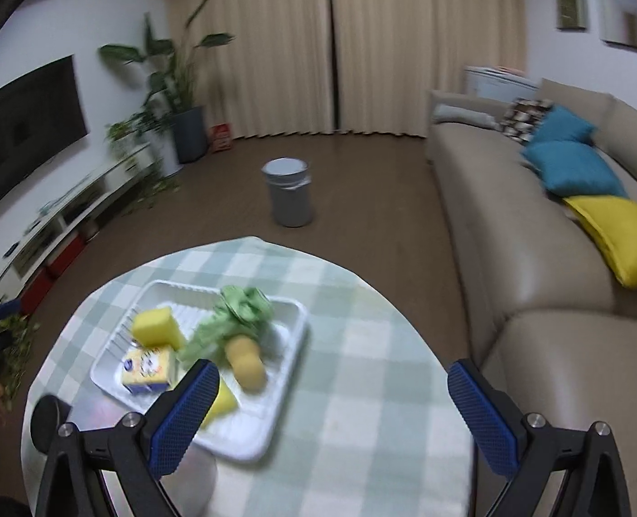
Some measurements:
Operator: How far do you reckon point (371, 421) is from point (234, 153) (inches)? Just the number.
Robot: 102.6
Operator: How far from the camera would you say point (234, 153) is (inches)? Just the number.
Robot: 95.0
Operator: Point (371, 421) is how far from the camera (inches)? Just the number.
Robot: 9.3
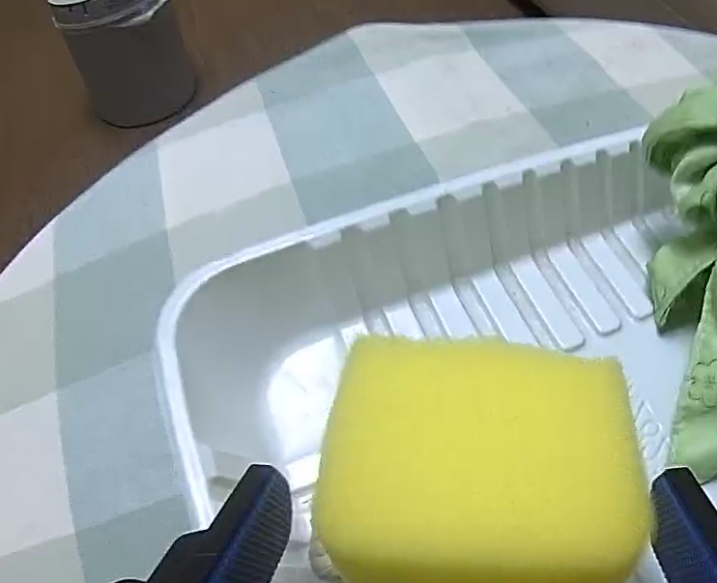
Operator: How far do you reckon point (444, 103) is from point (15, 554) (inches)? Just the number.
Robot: 9.5
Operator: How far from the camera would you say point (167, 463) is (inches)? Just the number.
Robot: 6.7
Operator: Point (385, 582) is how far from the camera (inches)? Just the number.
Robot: 3.8
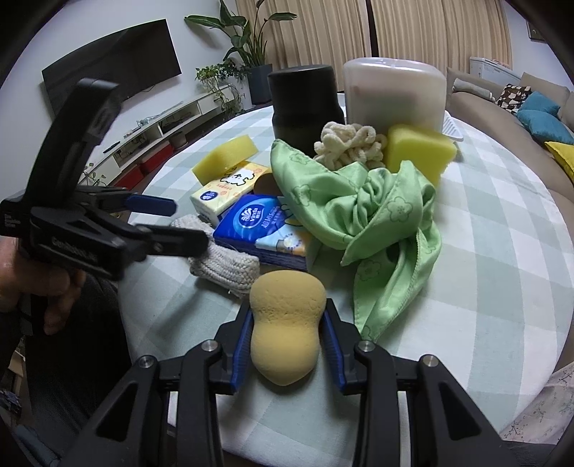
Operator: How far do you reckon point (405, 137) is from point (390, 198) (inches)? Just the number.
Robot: 2.9
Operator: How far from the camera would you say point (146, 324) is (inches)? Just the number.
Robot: 5.5
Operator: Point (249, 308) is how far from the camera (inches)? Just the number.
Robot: 4.1
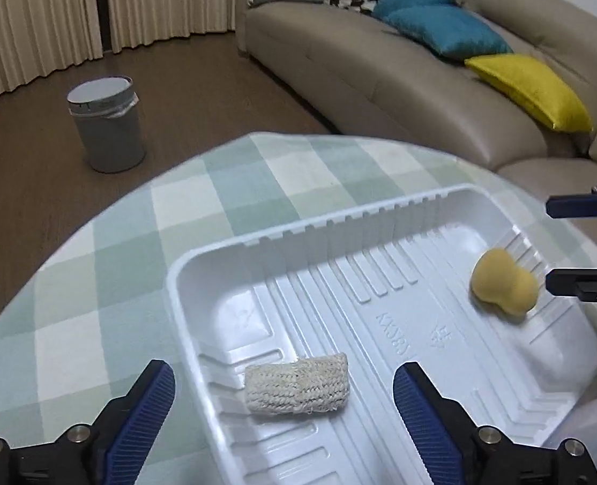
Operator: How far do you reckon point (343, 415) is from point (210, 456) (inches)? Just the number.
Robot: 2.9
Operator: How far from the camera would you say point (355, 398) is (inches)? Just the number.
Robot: 6.5
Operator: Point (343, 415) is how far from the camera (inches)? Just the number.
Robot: 6.3
